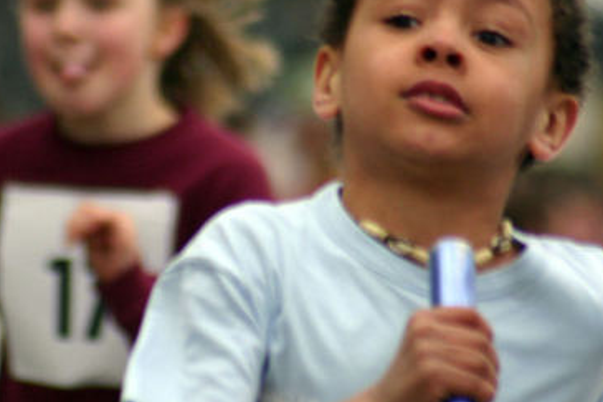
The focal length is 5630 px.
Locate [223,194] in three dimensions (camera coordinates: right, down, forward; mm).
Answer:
(-131, -11, 9462)

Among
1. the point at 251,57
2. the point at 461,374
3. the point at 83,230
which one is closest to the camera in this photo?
the point at 461,374

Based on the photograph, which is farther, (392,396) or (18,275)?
(18,275)

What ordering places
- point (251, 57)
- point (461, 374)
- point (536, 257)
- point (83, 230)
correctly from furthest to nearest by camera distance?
1. point (251, 57)
2. point (83, 230)
3. point (536, 257)
4. point (461, 374)

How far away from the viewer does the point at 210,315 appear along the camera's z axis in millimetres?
6264

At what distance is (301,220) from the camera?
6.57 meters

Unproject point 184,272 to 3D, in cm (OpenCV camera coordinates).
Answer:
(-13, 8, 637)

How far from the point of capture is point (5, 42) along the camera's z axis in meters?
37.8

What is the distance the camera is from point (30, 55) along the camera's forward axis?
974 centimetres

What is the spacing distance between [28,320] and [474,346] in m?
3.76

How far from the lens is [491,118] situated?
6.44 metres

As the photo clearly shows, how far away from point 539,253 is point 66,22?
125 inches

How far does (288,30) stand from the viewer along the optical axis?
47765 millimetres

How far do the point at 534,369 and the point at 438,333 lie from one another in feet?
2.97

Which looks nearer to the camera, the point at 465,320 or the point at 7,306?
the point at 465,320

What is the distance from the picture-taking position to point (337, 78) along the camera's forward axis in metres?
6.87

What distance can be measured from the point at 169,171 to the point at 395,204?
3061mm

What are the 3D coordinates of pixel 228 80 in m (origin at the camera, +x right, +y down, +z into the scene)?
(-0.13, -0.22, 10.43)

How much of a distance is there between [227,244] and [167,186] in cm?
310

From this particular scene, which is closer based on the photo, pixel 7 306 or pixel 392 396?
pixel 392 396

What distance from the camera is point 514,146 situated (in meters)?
6.59

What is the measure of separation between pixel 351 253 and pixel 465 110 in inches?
8.7

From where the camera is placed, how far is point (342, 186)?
674 centimetres
